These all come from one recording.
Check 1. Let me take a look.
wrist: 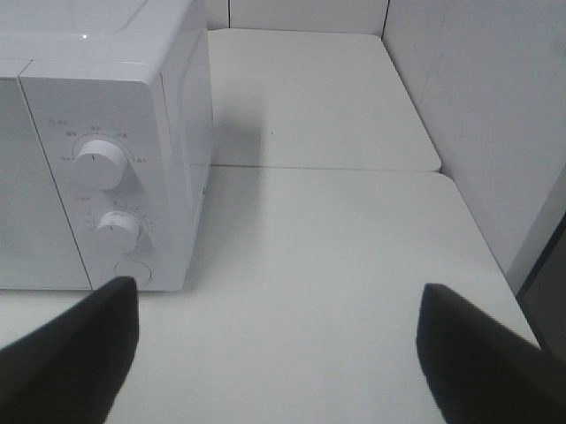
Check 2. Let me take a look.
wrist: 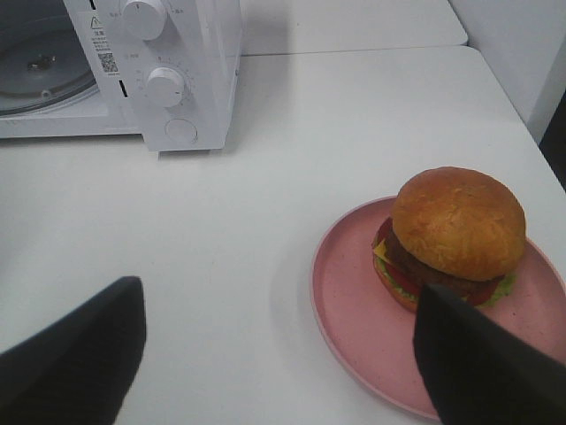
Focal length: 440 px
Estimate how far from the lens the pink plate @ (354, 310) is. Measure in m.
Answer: The pink plate @ (354, 310) sits about 0.368 metres away.
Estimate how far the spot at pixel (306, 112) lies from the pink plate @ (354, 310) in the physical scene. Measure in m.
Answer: My estimate is 0.298 metres.
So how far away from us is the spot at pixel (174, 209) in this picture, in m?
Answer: Depth: 0.477 metres.
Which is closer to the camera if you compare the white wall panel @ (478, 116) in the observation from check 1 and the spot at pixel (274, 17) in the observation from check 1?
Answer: The white wall panel @ (478, 116) in the observation from check 1, by the look of it.
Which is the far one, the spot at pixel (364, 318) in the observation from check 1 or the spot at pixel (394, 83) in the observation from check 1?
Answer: Looks like the spot at pixel (394, 83) in the observation from check 1.
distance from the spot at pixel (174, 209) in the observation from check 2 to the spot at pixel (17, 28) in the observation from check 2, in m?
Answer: Estimated: 0.436 metres.
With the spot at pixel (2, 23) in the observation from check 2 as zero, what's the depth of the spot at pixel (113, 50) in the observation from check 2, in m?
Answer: About -0.234 metres.
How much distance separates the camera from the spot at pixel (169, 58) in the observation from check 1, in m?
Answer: Around 0.377 metres.
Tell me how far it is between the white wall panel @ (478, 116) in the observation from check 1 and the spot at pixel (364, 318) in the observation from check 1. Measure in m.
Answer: About 0.324 metres.
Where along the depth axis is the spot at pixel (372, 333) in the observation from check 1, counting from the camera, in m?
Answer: 0.453 metres.
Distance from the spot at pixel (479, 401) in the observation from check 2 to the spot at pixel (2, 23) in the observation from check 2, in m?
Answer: Estimated: 0.795 metres.
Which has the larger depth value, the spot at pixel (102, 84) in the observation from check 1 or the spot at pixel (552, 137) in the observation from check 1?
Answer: The spot at pixel (552, 137) in the observation from check 1 is deeper.
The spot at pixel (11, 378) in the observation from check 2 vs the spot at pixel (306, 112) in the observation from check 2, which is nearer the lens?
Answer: That would be the spot at pixel (11, 378) in the observation from check 2.
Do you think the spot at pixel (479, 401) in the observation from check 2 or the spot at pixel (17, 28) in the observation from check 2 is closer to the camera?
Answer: The spot at pixel (479, 401) in the observation from check 2 is closest.
